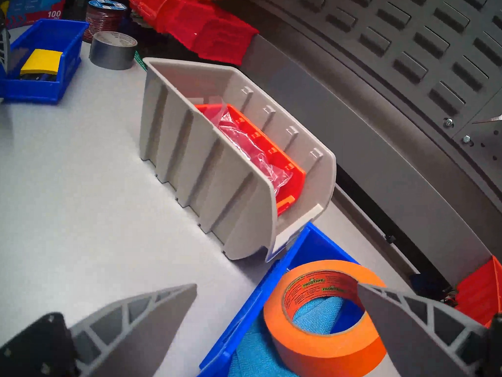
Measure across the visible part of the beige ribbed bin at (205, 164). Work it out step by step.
True span ~ 17.3 cm
Edge pixels: (175, 190), (272, 98)
Apparent span = sqrt((272 - 175)**2 + (190 - 98)**2) = 134 px
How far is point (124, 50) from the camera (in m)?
0.378
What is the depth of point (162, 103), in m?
0.235
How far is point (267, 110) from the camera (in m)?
0.311
